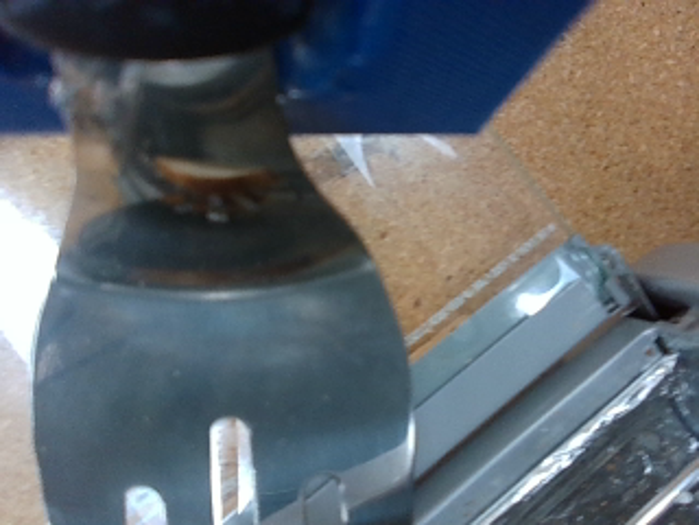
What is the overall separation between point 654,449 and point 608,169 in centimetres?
11.7

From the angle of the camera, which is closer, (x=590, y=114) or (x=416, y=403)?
(x=416, y=403)

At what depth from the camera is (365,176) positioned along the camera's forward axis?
239 millimetres

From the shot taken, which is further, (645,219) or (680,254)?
(645,219)

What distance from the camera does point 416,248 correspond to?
0.243 metres

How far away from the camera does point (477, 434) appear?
17.2cm

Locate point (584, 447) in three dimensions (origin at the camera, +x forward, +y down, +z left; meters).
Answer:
(0.161, 0.045, -0.054)

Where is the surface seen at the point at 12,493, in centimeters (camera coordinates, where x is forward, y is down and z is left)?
(21.8, 7.6, 11.3)

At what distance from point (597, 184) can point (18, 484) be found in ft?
0.755

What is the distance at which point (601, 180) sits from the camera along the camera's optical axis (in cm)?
25.9

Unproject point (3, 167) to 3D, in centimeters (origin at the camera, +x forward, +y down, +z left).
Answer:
(21.5, -2.9, 11.4)

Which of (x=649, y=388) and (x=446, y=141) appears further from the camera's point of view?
(x=446, y=141)

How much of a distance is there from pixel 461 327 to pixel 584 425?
3.8 cm

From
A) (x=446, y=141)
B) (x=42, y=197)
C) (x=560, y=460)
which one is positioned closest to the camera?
(x=560, y=460)

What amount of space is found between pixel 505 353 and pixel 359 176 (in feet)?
0.299

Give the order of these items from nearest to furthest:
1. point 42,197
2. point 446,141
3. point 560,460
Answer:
point 560,460, point 42,197, point 446,141

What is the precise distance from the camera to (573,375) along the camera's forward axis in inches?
6.76

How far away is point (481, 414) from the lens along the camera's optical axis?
0.173 metres

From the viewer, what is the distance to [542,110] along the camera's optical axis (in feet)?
0.831

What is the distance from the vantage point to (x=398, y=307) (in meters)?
0.242

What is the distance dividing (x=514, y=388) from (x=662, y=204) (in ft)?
0.434

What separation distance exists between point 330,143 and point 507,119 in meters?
0.068

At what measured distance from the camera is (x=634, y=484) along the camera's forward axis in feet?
0.603
